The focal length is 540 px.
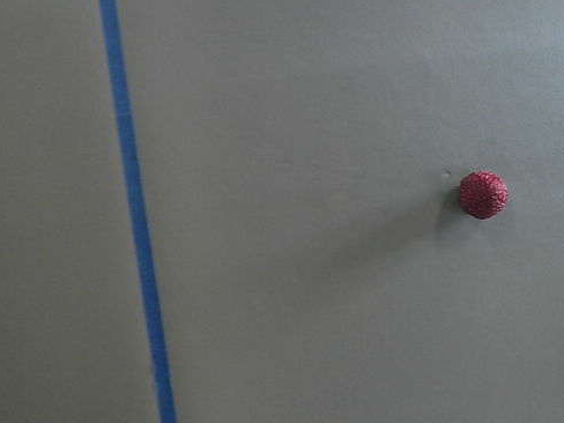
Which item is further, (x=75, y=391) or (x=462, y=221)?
(x=462, y=221)

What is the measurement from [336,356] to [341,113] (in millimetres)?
159

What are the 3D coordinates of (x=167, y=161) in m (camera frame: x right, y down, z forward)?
(-0.071, -0.031, 0.334)

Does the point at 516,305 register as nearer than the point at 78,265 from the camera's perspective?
No

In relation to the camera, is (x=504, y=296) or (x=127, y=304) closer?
(x=127, y=304)

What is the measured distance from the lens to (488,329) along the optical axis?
0.37 meters

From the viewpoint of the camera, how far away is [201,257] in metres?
0.34

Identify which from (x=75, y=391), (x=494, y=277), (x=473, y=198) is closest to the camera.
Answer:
(x=75, y=391)

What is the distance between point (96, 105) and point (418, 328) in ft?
0.83

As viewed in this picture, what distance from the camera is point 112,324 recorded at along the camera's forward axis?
327 millimetres

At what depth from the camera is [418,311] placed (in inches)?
14.21

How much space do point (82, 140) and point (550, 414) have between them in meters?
0.36

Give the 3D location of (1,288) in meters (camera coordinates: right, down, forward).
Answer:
(-0.166, 0.046, 0.316)

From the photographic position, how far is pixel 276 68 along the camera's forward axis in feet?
1.13

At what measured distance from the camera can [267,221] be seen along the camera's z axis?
13.54 inches

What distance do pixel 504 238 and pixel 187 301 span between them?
0.716ft

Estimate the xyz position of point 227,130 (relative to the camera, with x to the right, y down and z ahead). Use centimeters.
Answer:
(-3.5, -5.2, 34.0)

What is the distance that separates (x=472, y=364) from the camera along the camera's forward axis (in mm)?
367

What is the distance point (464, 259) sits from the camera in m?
0.37

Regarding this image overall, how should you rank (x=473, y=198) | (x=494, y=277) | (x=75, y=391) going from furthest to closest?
1. (x=494, y=277)
2. (x=473, y=198)
3. (x=75, y=391)

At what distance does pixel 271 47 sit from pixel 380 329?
0.648 ft

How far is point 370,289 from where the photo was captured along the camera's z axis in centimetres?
35.5

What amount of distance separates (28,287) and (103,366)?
0.07 metres
